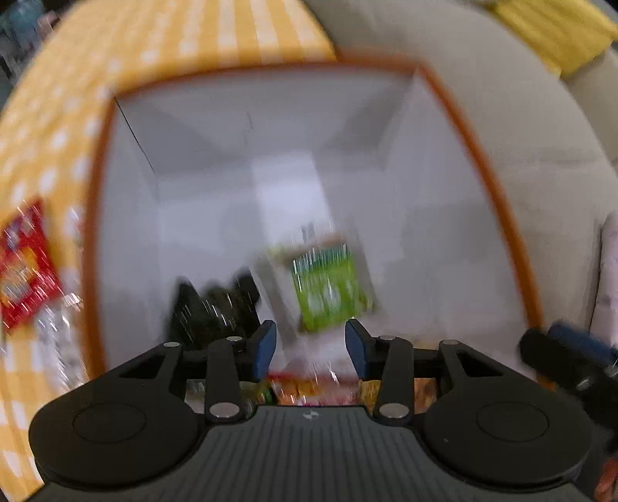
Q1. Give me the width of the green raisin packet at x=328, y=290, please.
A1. approximately 0.044 m

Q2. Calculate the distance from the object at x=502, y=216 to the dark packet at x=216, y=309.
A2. approximately 0.177 m

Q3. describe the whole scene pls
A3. An open box with a white inside and orange-brown rim sits in the middle, with a green item, a black crumpled item and some colorful packets in it. A yellow and white cloth with a red packet on it is on the left, and pale grey upholstery-like fabric is on the right. Black gripper fingers reach in from the bottom edge.

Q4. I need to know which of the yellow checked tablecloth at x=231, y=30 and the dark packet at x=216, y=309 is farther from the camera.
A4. the yellow checked tablecloth

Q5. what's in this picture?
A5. A black gripper is over an open white-lined box holding a few packets, including a green one in clear wrap and a black crumpled item.

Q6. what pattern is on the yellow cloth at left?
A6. It has a yellow and white check pattern.

